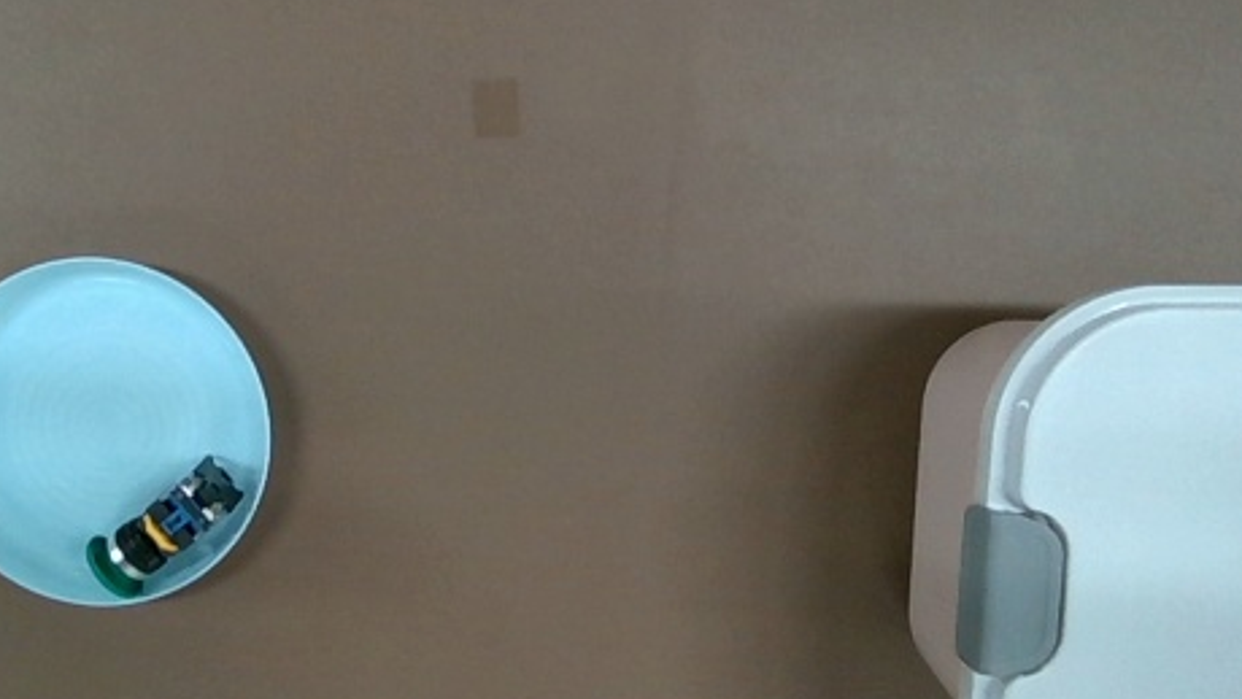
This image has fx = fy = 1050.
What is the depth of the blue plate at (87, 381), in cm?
55.7
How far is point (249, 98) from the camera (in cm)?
54.8
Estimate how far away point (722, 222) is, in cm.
54.5
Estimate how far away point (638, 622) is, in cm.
56.5
